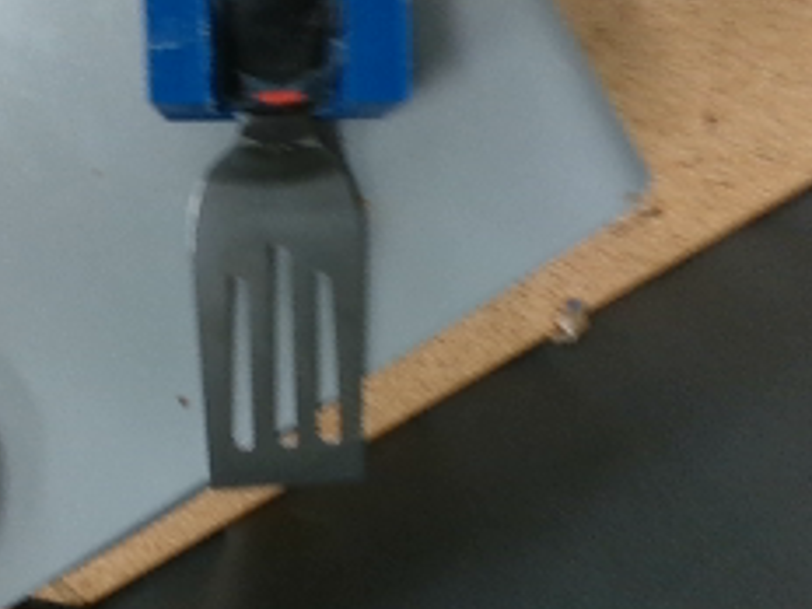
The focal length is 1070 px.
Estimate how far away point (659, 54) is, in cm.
49.8
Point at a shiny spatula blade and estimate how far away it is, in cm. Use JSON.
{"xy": [278, 222], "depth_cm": 25.9}
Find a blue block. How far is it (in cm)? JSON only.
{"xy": [376, 8], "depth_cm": 19.9}
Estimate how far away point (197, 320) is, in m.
0.27
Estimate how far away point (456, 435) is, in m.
0.52
